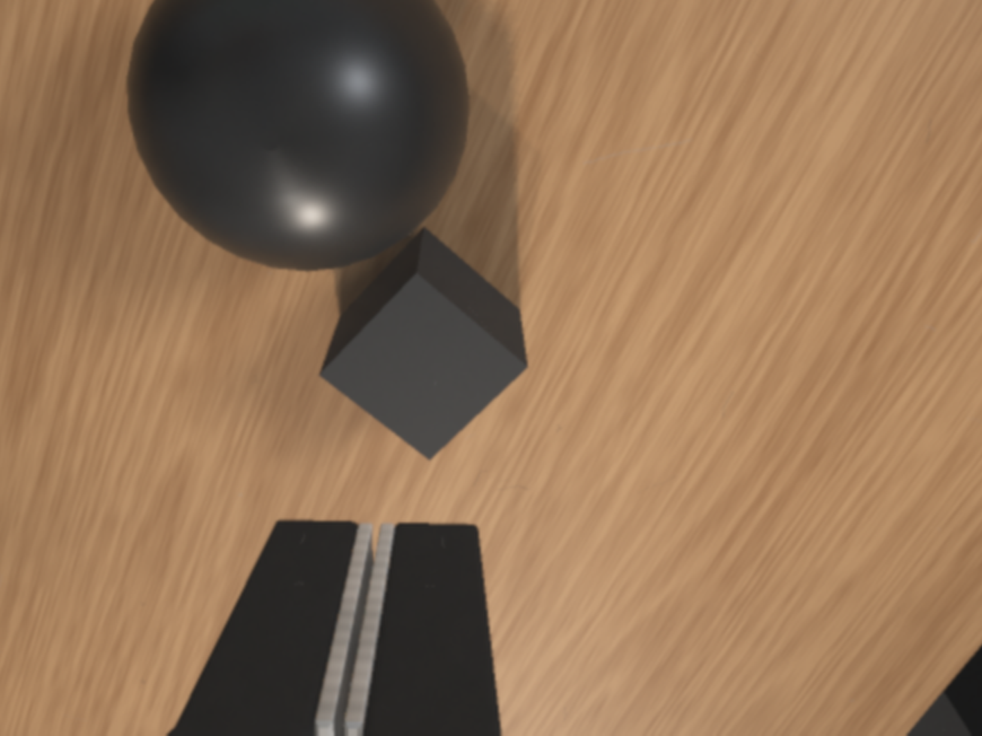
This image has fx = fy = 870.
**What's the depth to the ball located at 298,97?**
12.1 centimetres

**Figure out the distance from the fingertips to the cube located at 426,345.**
7.2 centimetres

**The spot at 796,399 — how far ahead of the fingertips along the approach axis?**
10.3 centimetres

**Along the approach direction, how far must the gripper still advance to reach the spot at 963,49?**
10.0 centimetres

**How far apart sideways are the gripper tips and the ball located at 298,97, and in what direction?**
1.4 centimetres left

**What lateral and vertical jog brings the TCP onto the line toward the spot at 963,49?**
10.9 centimetres right / 5.3 centimetres up

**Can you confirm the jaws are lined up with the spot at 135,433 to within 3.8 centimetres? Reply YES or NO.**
NO

